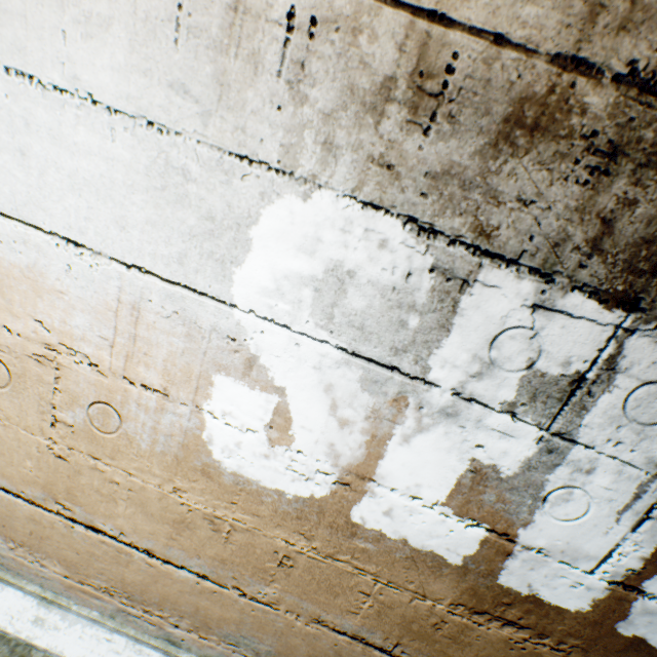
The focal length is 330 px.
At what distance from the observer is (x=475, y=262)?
2.34 feet

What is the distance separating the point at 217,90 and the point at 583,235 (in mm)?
814

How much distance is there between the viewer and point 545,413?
2.59 feet

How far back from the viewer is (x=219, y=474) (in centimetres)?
100

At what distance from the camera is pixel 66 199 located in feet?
2.67

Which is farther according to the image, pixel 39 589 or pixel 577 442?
pixel 39 589

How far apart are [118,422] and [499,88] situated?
4.15ft

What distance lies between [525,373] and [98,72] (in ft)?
3.84

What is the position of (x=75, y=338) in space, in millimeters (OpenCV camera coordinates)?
(-719, 28, 933)

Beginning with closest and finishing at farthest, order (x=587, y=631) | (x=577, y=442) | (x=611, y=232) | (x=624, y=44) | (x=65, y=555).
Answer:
(x=624, y=44)
(x=611, y=232)
(x=577, y=442)
(x=587, y=631)
(x=65, y=555)

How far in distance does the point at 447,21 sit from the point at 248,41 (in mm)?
375

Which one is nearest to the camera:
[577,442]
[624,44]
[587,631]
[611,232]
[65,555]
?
[624,44]

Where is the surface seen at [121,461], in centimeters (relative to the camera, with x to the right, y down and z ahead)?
(-66, 42, 105)

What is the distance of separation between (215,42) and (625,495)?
4.58 ft

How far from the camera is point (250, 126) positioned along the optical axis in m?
0.70

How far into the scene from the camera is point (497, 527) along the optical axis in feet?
2.96

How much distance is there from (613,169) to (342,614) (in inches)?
56.3

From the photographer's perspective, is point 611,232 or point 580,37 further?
point 611,232

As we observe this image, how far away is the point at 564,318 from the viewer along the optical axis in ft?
2.36

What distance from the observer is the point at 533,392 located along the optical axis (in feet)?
2.55

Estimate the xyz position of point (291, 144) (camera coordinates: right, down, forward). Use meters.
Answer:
(-0.08, -0.39, 0.70)

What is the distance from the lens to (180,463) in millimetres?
1011

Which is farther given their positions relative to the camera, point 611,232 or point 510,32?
point 611,232
